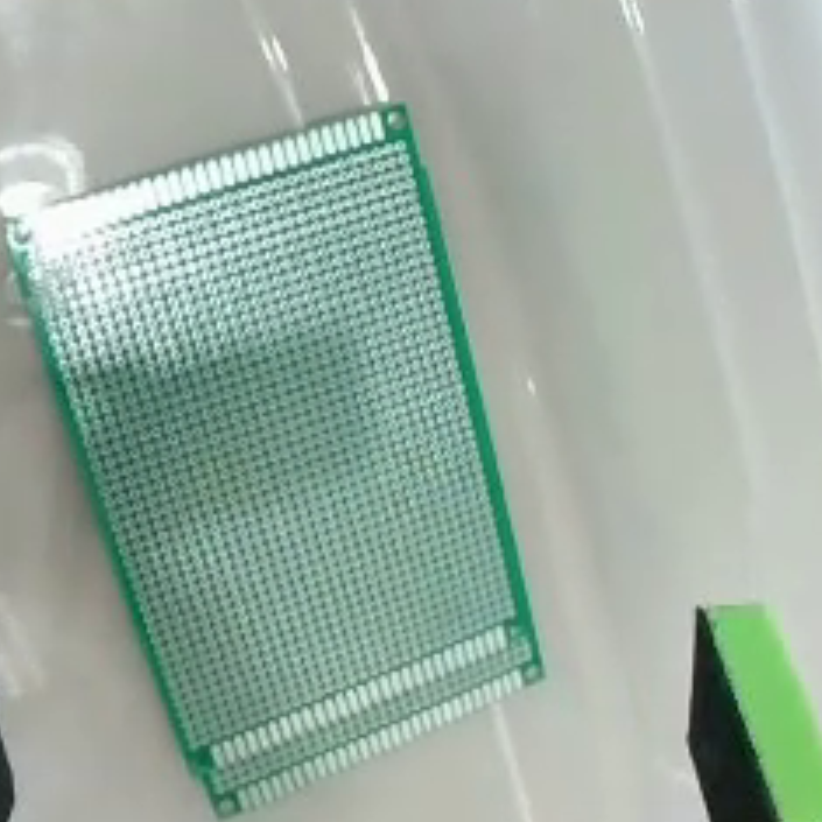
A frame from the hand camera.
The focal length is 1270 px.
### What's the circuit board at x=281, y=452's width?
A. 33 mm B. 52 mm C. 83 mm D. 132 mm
C.

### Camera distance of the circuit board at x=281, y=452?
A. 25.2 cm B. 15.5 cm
A.

